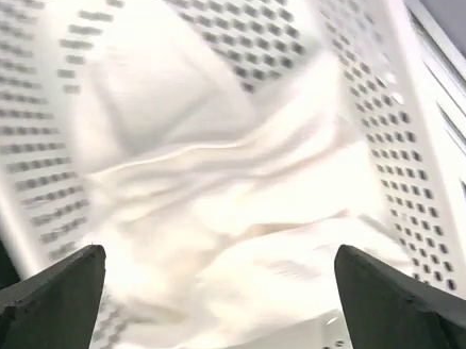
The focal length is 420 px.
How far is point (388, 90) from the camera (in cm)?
24.4
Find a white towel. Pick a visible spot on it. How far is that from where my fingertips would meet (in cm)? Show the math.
Where the fingertips would meet: at (218, 257), depth ≈ 14.9 cm
White towel: at (222, 225), depth ≈ 30.5 cm
Ahead = object depth - fingertip depth = 30.5 - 14.9 = 15.6 cm
Right of the fingertips ≈ 0.1 cm
Down from the fingertips ≈ -0.3 cm
Distance = √(ahead² + right² + down²) = √(15.6² + 0.1² + (-0.3)²) = 15.6 cm
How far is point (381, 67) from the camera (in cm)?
24.2
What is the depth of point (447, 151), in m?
0.222
